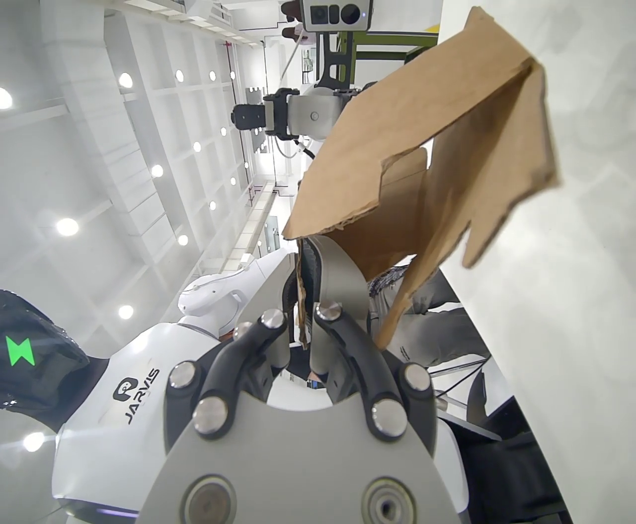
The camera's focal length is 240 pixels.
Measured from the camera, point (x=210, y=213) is 19.7 ft away.
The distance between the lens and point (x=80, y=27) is 10.2 ft.
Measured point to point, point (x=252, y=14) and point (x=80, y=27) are 11.3 ft apart.
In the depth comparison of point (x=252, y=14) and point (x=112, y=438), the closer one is point (x=112, y=438).
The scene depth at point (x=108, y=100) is 11.8 ft.
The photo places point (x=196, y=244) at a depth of 18.1 ft.
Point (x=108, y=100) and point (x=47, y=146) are 3.8 ft apart.
